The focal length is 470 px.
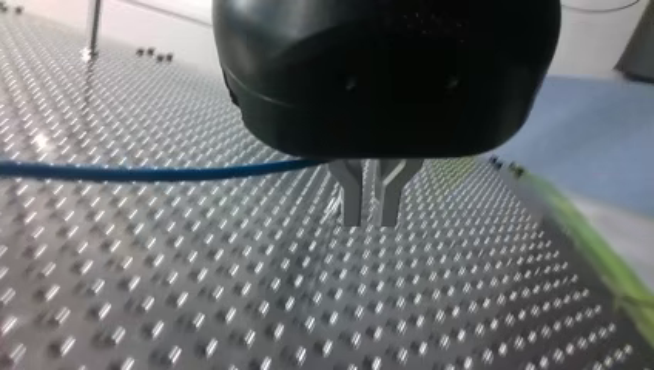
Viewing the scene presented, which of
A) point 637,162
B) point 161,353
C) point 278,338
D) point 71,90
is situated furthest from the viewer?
point 637,162

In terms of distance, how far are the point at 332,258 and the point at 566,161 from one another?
2.531 feet

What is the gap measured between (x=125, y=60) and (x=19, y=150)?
14.06 inches

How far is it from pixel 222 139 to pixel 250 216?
5.69 inches

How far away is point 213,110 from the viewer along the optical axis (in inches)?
18.88

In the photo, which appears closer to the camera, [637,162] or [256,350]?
[256,350]

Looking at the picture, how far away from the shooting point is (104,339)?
0.153m

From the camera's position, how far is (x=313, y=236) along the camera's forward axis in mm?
270

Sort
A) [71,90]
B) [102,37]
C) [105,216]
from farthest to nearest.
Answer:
[102,37], [71,90], [105,216]

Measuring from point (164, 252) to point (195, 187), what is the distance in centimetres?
8.3

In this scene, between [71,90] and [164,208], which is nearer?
[164,208]

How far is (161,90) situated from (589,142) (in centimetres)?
79.9

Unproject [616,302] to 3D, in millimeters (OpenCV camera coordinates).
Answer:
(186, 68, 309)

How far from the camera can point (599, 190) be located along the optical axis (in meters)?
0.821

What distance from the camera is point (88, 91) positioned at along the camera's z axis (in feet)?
1.345

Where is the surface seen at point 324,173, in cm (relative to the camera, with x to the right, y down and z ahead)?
(-0.6, -2.2, 39.1)

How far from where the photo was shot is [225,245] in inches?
9.12

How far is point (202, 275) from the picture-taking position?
203 mm

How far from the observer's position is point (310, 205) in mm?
313

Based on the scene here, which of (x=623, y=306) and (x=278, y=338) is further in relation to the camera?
(x=623, y=306)

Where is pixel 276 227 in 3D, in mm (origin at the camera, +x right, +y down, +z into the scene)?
(-32, 16, 268)

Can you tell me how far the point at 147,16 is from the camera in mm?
1129

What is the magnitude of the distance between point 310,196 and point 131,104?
0.658 ft
